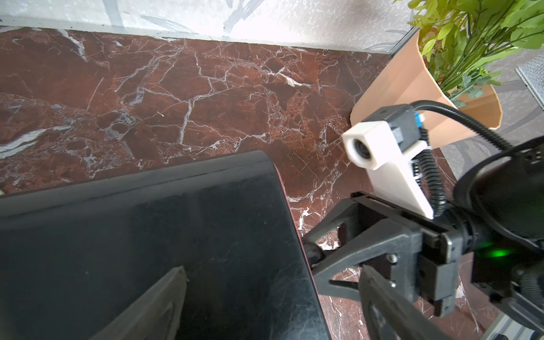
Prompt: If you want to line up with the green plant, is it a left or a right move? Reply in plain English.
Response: Should be right.

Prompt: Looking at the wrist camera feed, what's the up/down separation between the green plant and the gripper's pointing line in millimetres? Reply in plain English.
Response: That's 129 millimeters up, gripper frame.

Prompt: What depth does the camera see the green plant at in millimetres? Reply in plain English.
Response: 274 millimeters, roughly.

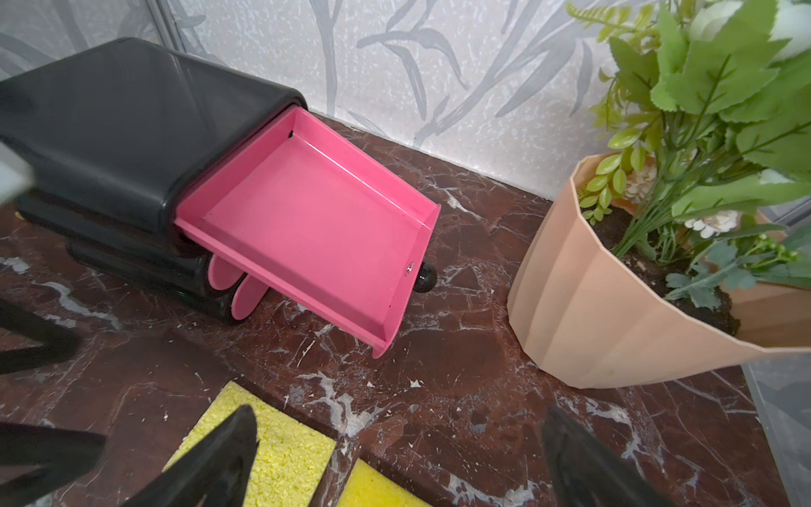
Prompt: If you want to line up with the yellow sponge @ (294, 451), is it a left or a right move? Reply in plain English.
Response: Should be left.

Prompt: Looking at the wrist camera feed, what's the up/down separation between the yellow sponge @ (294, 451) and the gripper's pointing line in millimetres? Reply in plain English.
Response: That's 173 millimeters down, gripper frame.

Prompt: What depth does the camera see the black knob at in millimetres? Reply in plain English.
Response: 293 millimeters, roughly.

